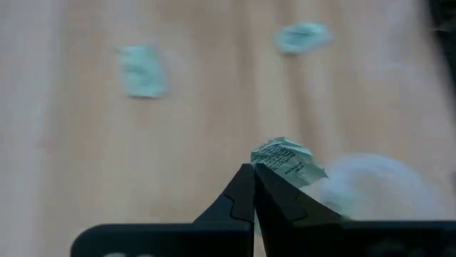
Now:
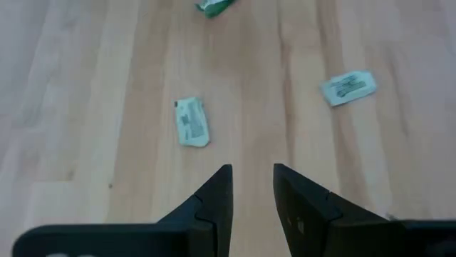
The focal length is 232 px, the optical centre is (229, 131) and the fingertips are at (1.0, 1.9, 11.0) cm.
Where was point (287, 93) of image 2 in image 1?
[244, 41]
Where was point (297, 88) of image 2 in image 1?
[254, 36]
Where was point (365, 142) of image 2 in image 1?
[320, 89]
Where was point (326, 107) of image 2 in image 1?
[283, 56]
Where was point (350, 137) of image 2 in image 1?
[306, 85]
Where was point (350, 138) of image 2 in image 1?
[306, 85]
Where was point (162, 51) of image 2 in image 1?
out of view
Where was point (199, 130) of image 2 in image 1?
[151, 81]
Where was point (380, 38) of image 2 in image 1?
out of view
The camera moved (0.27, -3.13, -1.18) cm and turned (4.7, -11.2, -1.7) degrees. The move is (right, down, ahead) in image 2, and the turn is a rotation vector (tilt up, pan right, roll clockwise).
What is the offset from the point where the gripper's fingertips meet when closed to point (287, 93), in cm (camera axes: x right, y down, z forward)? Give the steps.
Match in image 1: (244, 41)
Lens distortion: small
With the camera's turn undone = (244, 41) rotated by (-4.7, 11.2, 1.7) degrees = (292, 61)
Parallax in y = 61 - 93 = -32 px
Pixels from centre = 61 - 131 = -70 px
Depth = (focal length * move down - pixels from centre * move ahead) / parallax = (232 * (-3.13) - (-70) * (-1.18)) / (-32) = (-726.16 - 82.6) / (-32) = -808.76 / (-32) = 25.3 cm
Right of the camera = (x - centre x) * depth / focal length = (287 - 229) * 25.3 / 232 = 6.3 cm
Down from the camera = (y - centre y) * depth / focal length = (93 - 131) * 25.3 / 232 = -4.1 cm
Offset = (right, down, depth) - fingertips = (6.3, -4.1, 25.3) - (1.0, 1.9, 11.0) = (5.3, -6.0, 14.3) cm
Would closing now pinch that exact spot? no
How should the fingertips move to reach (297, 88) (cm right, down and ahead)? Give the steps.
Match in image 1: (254, 36)
Lens distortion: small
With the camera's turn undone = (254, 36) rotated by (-4.7, 11.2, 1.7) degrees = (303, 56)
Parallax in y = 56 - 88 = -32 px
Pixels from centre = 56 - 131 = -75 px
Depth = (focal length * move down - pixels from centre * move ahead) / parallax = (232 * (-3.13) - (-75) * (-1.18)) / (-32) = (-726.16 - 88.5) / (-32) = -814.66 / (-32) = 25.5 cm
Right of the camera = (x - centre x) * depth / focal length = (297 - 229) * 25.5 / 232 = 7.5 cm
Down from the camera = (y - centre y) * depth / focal length = (88 - 131) * 25.5 / 232 = -4.7 cm
Offset = (right, down, depth) - fingertips = (7.5, -4.7, 25.5) - (1.0, 1.9, 11.0) = (6.5, -6.6, 14.5) cm
Would closing now pinch that exact spot? no
